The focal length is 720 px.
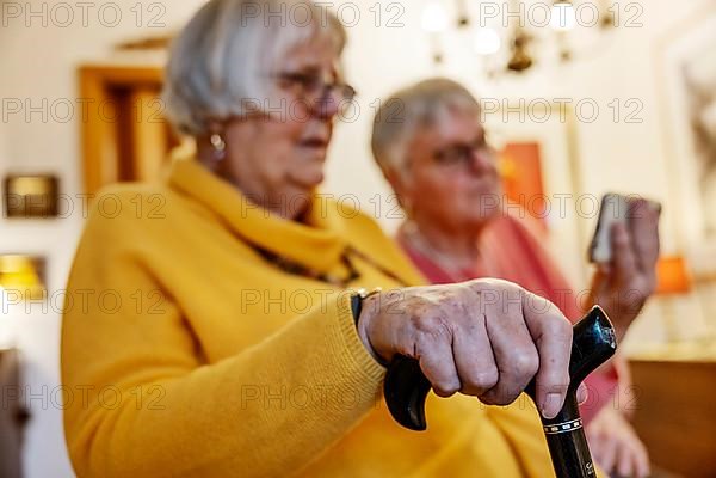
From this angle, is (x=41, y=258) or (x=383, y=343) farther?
(x=41, y=258)

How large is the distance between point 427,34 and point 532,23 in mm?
389

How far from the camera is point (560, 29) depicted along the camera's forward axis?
198 centimetres

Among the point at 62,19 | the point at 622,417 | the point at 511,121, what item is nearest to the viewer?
the point at 622,417

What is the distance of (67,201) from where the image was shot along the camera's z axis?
251cm

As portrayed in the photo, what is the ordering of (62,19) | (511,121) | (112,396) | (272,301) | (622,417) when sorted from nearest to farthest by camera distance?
(112,396) < (272,301) < (622,417) < (62,19) < (511,121)

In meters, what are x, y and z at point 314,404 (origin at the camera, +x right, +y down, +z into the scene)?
(-0.03, 0.10, 0.46)

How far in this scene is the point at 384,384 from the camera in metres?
0.42

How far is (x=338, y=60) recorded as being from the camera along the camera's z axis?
803mm

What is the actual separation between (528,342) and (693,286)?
103 inches

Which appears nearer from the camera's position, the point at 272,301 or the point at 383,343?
the point at 383,343

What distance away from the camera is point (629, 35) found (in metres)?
2.94

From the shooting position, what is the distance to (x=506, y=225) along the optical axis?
43.4 inches

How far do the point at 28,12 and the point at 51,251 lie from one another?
793 mm

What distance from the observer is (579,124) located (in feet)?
9.34

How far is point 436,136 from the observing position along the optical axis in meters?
1.01

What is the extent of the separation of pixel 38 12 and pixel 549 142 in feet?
6.15

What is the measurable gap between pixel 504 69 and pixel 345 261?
177 cm

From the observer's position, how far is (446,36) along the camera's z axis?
9.09 ft

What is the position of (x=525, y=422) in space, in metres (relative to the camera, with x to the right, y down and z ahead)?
(0.15, 0.16, 0.65)

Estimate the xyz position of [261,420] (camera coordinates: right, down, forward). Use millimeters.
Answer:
(-62, 117, 470)

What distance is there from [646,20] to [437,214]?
2.26 m

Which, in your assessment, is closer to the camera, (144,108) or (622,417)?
(622,417)
